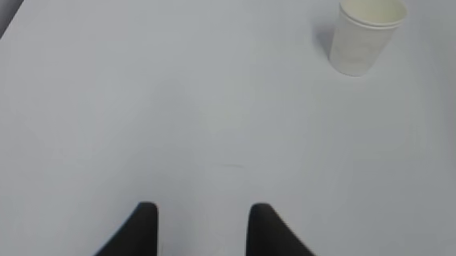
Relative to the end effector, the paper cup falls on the right.
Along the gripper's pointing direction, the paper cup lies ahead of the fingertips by 38.9 cm.
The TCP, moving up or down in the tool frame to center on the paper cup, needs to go 1.8 cm up.
